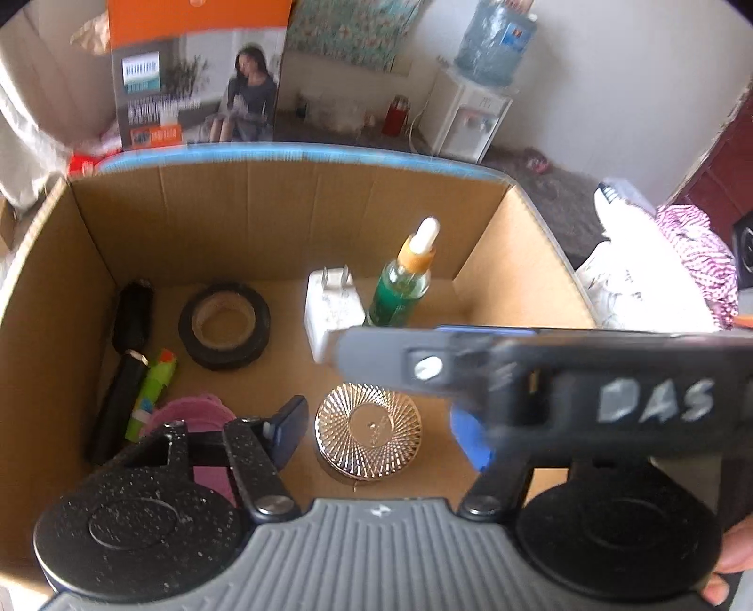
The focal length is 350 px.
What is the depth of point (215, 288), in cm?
24.2
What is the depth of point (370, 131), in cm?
140.4
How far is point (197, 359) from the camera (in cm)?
21.7
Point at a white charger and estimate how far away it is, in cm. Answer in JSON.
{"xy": [333, 302], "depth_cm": 22.0}
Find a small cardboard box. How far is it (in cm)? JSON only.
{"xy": [268, 221], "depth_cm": 22.5}
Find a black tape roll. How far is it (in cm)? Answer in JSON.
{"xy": [228, 295], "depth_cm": 24.3}
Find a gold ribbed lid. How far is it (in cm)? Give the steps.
Location: (367, 429)
Edge pixels: (315, 419), (418, 447)
Apparent span = √((418 − 315)² + (447 − 419)²) = 107 px
Actual span ≈ 5.9 cm
Depth = focal length × actual span / apparent span = 350 × 5.9 / 107 = 19.3 cm
